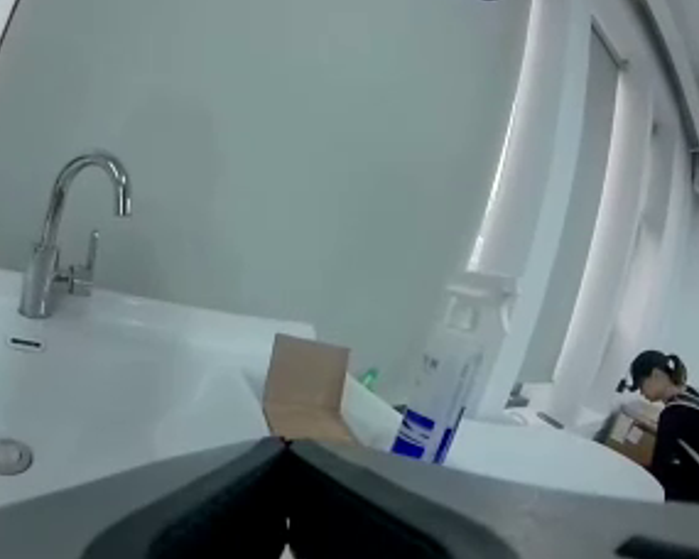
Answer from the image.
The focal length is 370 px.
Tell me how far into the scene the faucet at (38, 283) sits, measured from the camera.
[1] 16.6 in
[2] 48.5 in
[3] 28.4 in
1
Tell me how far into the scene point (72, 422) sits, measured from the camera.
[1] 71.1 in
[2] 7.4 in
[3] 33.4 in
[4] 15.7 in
4
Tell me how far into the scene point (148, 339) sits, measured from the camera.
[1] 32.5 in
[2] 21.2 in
2
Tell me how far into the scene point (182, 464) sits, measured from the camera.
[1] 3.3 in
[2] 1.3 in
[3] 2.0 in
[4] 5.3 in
1
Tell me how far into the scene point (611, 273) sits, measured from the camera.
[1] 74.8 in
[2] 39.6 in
1
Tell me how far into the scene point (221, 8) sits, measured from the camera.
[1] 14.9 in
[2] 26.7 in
2
